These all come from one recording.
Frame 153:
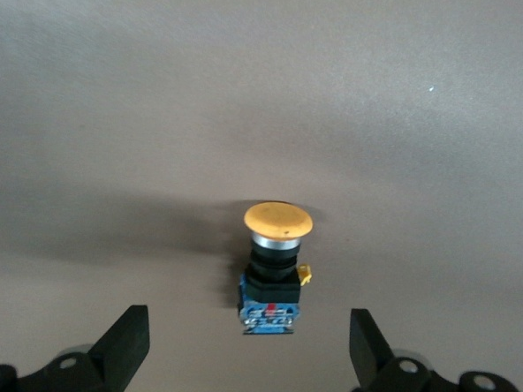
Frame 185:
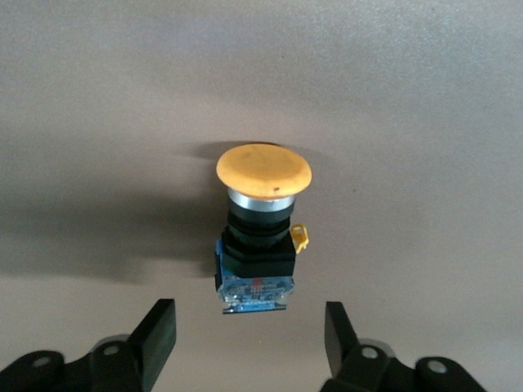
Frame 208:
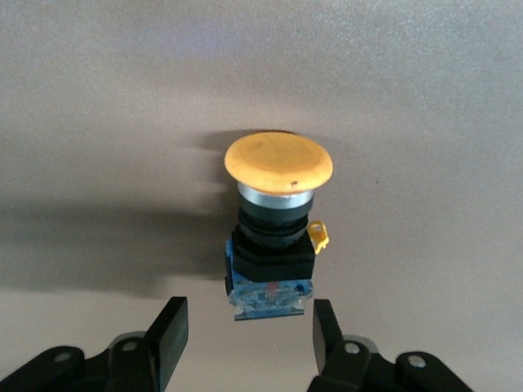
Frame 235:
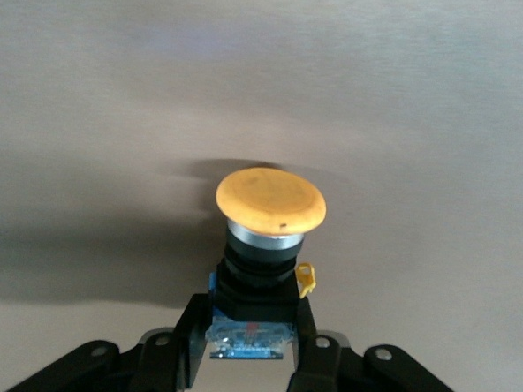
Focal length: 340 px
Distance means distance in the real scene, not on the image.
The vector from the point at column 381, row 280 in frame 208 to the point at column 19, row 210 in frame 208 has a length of 17.8cm.
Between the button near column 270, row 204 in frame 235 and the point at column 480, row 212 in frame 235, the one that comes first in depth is the button near column 270, row 204 in frame 235.
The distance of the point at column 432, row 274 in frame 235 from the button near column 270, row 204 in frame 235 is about 11.9cm.
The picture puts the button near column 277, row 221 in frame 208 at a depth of 12.3cm.
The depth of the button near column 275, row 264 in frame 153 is 19.2cm.
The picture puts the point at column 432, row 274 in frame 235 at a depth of 18.2cm.
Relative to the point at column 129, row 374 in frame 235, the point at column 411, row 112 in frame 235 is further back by 2.6cm.
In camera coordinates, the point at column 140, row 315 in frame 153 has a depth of 14.3cm.
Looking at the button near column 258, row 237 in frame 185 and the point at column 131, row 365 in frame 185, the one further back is the button near column 258, row 237 in frame 185.
